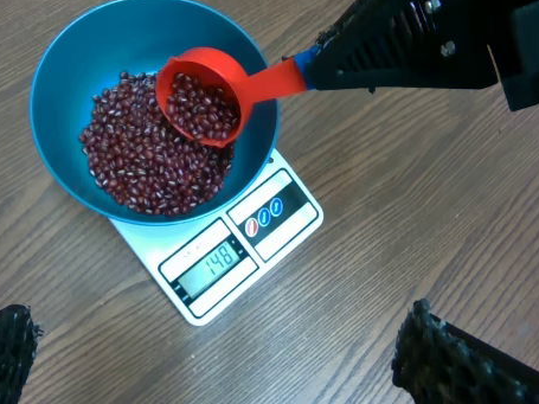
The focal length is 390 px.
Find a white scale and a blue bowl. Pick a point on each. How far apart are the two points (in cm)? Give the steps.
White scale: at (210, 255), depth ≈ 32.2 cm
Blue bowl: at (139, 30), depth ≈ 29.8 cm
Gap in the image plane ≈ 18.7 cm
Depth gap = 32.2 − 29.8 = 2.4 cm
Total distance = √(gap in the image plane² + depth gap²) = √(18.7² + 2.4²) = 18.9 cm
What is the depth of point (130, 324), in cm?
32.0
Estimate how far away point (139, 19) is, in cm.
28.9
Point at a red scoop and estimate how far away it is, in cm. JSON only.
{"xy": [204, 62], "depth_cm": 22.6}
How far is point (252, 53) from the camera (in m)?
0.283
